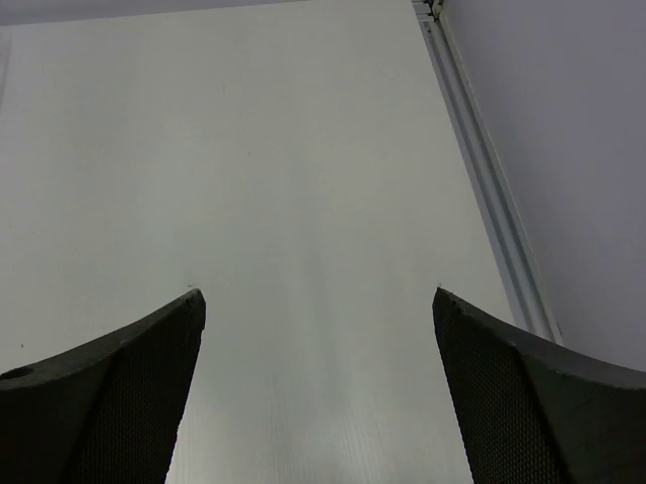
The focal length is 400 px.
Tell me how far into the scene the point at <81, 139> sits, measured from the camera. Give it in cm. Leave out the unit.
52.4

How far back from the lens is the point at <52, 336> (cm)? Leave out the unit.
43.5

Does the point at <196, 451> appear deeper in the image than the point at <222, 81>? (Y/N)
N

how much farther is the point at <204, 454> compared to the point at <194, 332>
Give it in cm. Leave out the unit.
26.3

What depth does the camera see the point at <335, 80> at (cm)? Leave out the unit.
57.3

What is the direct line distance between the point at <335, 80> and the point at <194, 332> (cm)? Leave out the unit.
51.6

